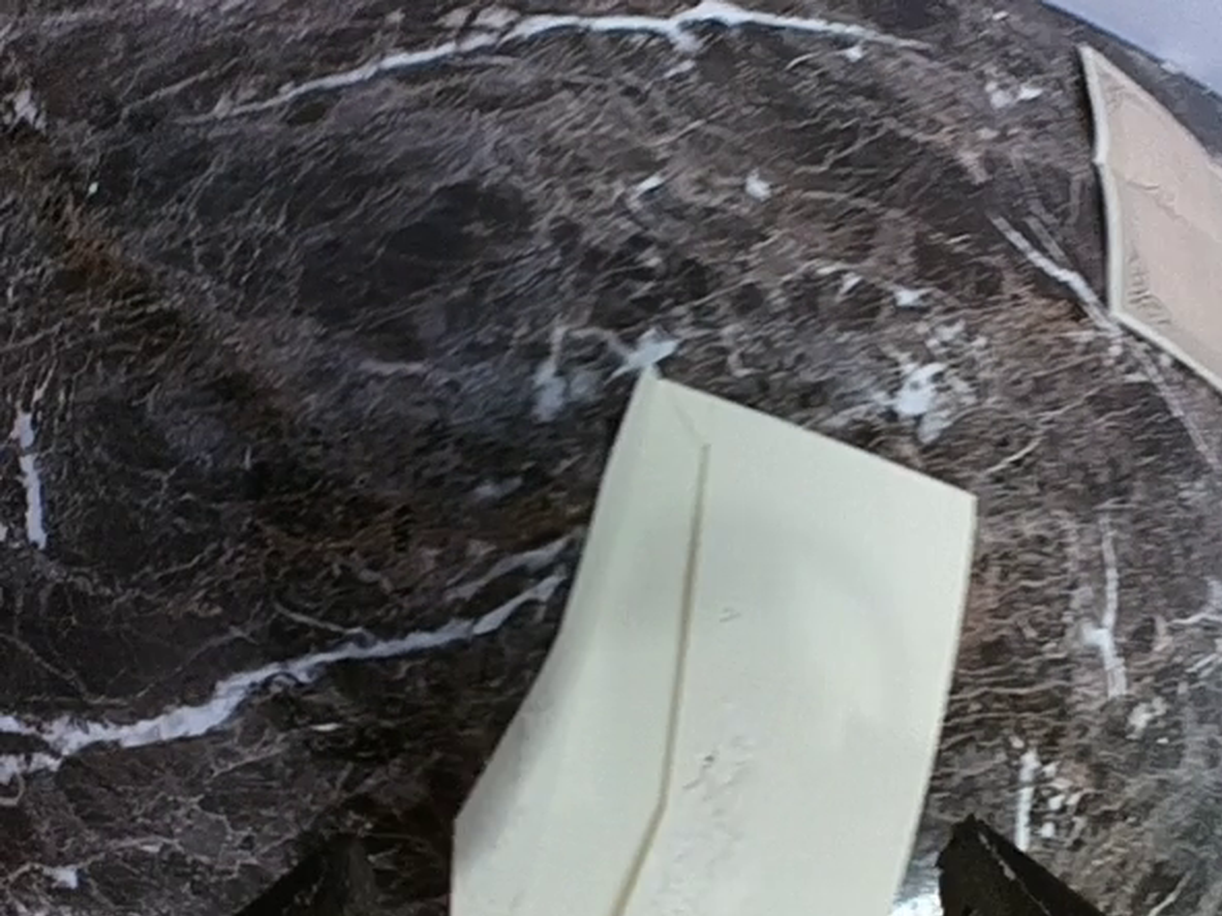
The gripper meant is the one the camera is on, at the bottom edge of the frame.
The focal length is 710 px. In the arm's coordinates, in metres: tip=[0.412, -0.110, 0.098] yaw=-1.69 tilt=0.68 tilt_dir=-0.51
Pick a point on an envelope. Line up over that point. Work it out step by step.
Envelope: at (691, 811)
Spot straight below the gripper: (565, 779)
Gap right in the image ≈ 0.034 m
Gap up in the image ≈ -0.011 m
Image right, in the arm's axes = (cos(yaw), sin(yaw)) = (cos(-1.69), sin(-1.69)) = (-0.119, -0.993)
Image up, in the arm's axes = (-sin(yaw), cos(yaw)) = (0.993, -0.119)
Move = gap right × image right + gap up × image up = 0.034 × (-0.119, -0.993) + (-0.011) × (0.993, -0.119) = (-0.015, -0.032) m
Target = tip + move = (0.412, -0.110) + (-0.015, -0.032) = (0.397, -0.142) m
Distance to move = √((-0.015)² + (-0.032)²) = 0.035 m
Already lined up (within 0.02 m)? 0.035 ≥ 0.02, so no
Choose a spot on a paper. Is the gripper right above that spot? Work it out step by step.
Paper: at (1206, 273)
Spot straight below the gripper: (565, 779)
Gap right in the image ≈ 0.326 m
Gap up in the image ≈ 0.201 m
Image right, in the arm's axes = (cos(yaw), sin(yaw)) = (cos(-1.69), sin(-1.69)) = (-0.119, -0.993)
Image up, in the arm's axes = (-sin(yaw), cos(yaw)) = (0.993, -0.119)
Move = gap right × image right + gap up × image up = 0.326 × (-0.119, -0.993) + 0.201 × (0.993, -0.119) = (0.161, -0.348) m
Target = tip + move = (0.412, -0.110) + (0.161, -0.348) = (0.573, -0.458) m
Distance to move = √(0.161² + (-0.348)²) = 0.383 m
Lined up (within 0.02 m)? 0.383 ≥ 0.02, so no
